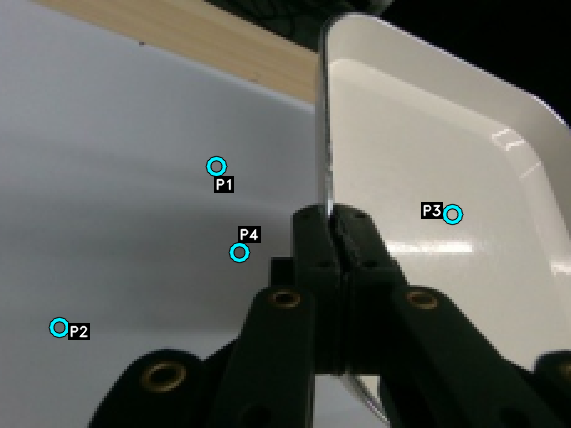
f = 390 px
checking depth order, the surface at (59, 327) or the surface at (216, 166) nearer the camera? The surface at (59, 327)
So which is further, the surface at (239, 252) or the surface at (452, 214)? The surface at (239, 252)
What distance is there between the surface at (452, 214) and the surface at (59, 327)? 6.9 inches
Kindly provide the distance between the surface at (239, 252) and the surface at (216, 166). 2.1 inches
